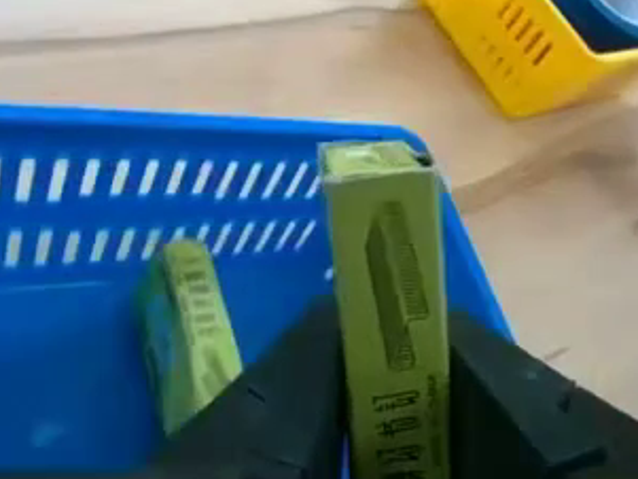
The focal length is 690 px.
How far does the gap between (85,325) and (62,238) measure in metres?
0.03

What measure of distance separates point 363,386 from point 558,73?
0.33 metres

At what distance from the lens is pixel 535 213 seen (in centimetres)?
35.7

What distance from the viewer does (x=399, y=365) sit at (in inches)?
3.25

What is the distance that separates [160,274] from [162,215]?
0.02 meters

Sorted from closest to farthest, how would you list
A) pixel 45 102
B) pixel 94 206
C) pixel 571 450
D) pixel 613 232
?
1. pixel 571 450
2. pixel 94 206
3. pixel 45 102
4. pixel 613 232

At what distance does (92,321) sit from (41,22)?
158 mm

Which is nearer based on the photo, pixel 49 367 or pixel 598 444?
pixel 598 444

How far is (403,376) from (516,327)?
22.9cm

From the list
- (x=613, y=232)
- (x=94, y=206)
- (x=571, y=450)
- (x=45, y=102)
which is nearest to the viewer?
(x=571, y=450)

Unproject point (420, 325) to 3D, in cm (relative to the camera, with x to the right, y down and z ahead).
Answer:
(1.2, 1.0, 8.1)

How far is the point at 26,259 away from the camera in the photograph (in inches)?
8.41

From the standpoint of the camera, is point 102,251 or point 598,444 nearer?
point 598,444

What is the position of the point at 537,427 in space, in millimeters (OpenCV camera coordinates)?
(21, 18, 67)

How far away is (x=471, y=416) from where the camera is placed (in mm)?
80

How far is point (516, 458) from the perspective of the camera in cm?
6.7

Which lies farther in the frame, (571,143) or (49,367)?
(571,143)

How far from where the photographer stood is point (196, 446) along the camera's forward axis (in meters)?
0.06

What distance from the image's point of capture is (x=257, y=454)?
0.203 feet

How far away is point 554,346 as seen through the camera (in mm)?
303

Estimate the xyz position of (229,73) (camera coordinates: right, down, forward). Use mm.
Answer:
(-46, -86, 353)

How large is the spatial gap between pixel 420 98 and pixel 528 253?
112 mm

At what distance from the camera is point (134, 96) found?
0.31 m
